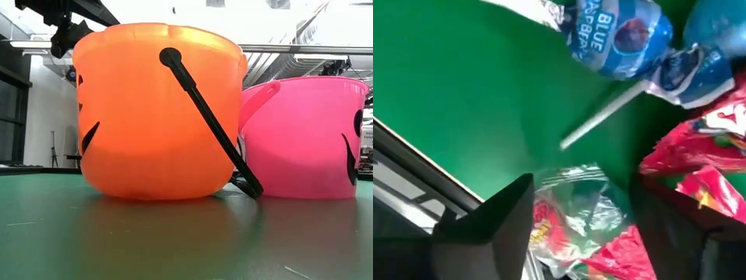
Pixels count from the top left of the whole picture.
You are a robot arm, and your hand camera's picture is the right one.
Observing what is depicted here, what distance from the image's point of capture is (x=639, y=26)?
0.06 meters

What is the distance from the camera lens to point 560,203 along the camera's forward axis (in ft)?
0.37

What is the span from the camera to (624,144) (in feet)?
0.34

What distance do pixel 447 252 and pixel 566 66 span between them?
6.3 cm

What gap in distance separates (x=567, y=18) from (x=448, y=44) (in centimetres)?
3.9

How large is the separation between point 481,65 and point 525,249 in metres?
0.07

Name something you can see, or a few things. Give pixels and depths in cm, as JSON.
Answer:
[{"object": "blue lollipop", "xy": [621, 35], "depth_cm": 6.2}, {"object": "crumpled red packet", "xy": [576, 214], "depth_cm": 11.2}]

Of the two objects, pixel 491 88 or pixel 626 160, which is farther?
pixel 626 160

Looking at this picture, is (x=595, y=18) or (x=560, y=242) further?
(x=560, y=242)

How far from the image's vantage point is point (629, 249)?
113 mm

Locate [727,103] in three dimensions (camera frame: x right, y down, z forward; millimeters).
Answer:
(49, -11, 72)

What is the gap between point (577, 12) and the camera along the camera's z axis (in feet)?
0.21

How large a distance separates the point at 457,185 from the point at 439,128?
3.8cm

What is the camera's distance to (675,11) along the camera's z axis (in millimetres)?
69

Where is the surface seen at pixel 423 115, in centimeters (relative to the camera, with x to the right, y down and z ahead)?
(-5.4, -1.0, 10.0)

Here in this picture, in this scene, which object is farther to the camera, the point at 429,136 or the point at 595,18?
the point at 429,136

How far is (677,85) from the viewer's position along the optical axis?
0.218 feet

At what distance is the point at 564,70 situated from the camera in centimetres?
8.3
